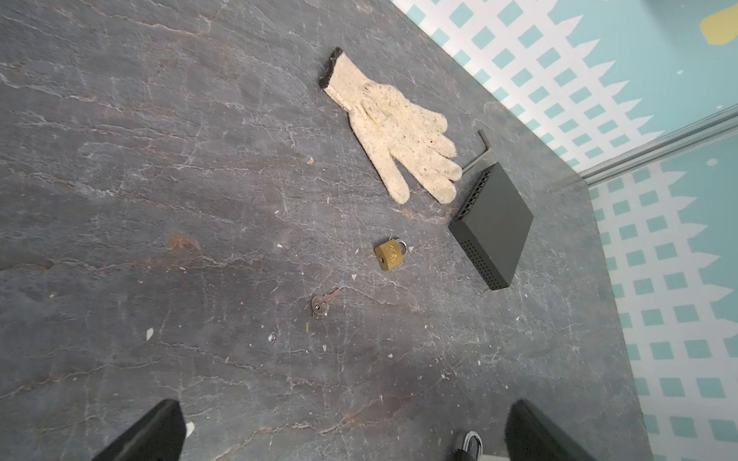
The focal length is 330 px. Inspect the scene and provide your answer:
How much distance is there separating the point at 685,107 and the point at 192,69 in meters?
0.893

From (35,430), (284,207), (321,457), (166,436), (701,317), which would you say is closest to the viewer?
(166,436)

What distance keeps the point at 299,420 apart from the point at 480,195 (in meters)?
0.337

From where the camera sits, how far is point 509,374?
407 millimetres

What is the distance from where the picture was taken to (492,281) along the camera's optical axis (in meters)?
0.430

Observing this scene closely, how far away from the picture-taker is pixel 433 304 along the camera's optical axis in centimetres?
36.0

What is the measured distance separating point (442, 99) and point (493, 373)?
36.7 centimetres

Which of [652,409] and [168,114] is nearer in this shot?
[168,114]

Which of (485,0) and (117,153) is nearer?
(117,153)

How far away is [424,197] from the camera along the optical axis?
0.410m

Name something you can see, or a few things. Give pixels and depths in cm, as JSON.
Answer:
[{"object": "small brass padlock", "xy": [390, 256], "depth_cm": 32.6}]

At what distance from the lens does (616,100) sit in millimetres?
697

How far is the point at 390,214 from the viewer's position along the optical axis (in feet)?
1.184

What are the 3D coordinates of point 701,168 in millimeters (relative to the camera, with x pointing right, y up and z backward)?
(670, 117, -717)

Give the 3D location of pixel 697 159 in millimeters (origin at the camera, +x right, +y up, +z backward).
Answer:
(672, 137, -730)

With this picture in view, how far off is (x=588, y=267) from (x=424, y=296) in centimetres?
48.7

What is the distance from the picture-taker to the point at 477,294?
0.417m

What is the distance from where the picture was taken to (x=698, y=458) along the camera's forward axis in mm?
585
